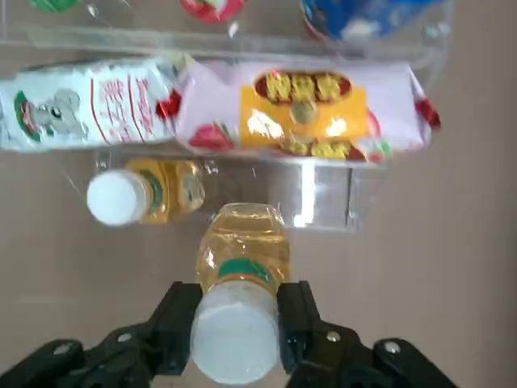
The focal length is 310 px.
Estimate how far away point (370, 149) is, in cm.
22.0
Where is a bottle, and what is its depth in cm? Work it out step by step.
Location: (155, 190)
Opposite edges: (143, 159), (147, 223)
Apparent size = sqrt((147 - 143)^2 + (223 - 159)^2) = 64 px
Physical size: about 5.8 cm
Distance = focal length * physical size / apparent size = 310 * 5.8 / 64 = 28.1 cm
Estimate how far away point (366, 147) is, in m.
0.22
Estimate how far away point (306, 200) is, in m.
0.38
